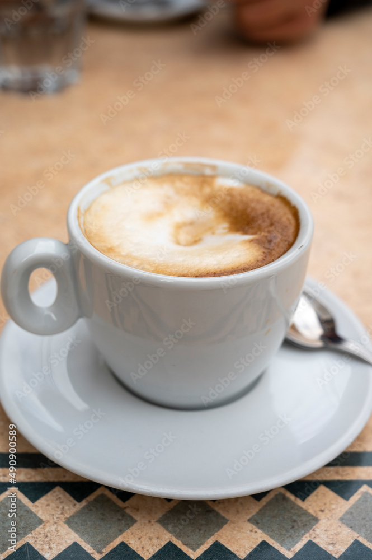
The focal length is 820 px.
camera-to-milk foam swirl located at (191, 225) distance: 28.6 cm
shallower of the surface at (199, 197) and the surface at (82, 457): the surface at (82, 457)
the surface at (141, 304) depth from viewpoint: 25.0 cm
